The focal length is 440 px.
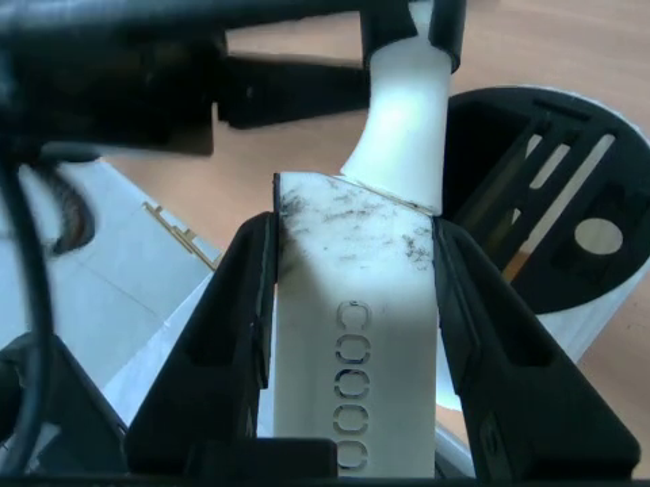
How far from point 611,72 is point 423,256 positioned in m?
0.52

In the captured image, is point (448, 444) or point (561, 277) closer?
point (561, 277)

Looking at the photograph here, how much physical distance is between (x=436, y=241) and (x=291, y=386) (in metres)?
0.06

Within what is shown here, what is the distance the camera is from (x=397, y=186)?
123 mm

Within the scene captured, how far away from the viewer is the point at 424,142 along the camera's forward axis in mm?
125

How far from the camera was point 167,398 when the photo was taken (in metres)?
0.07

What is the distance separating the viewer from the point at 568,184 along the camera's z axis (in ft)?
0.72

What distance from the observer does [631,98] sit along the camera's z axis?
474 millimetres

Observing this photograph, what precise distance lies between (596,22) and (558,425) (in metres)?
0.64

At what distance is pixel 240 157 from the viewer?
22.88 inches

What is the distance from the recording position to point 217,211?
1.758 ft

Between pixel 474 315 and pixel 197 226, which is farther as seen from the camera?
pixel 197 226

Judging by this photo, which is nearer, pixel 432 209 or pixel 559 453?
pixel 559 453

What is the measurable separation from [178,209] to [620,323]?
482mm

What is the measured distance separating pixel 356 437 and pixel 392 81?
9.9cm

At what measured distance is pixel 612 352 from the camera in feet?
1.15

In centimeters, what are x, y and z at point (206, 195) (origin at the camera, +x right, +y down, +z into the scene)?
(-15.0, -6.1, 55.6)

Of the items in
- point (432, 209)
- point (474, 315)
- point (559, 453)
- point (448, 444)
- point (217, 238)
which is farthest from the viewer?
point (217, 238)

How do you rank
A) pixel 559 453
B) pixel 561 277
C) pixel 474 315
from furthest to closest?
pixel 561 277 > pixel 474 315 > pixel 559 453

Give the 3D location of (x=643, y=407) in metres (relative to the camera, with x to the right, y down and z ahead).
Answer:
(0.233, 0.121, 0.325)

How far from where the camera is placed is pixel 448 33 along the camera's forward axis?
12.9cm

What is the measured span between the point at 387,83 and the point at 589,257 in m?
0.13

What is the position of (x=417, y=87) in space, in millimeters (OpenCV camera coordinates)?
(26, -45, 126)
